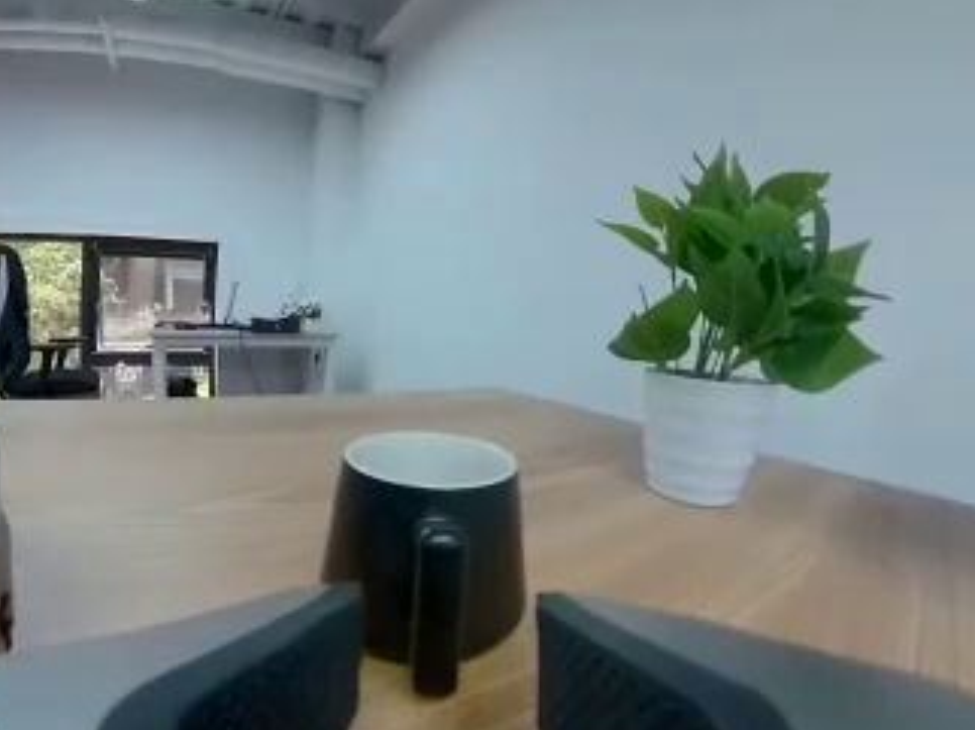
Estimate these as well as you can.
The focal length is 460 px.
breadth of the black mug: 75 mm
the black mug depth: 128 mm
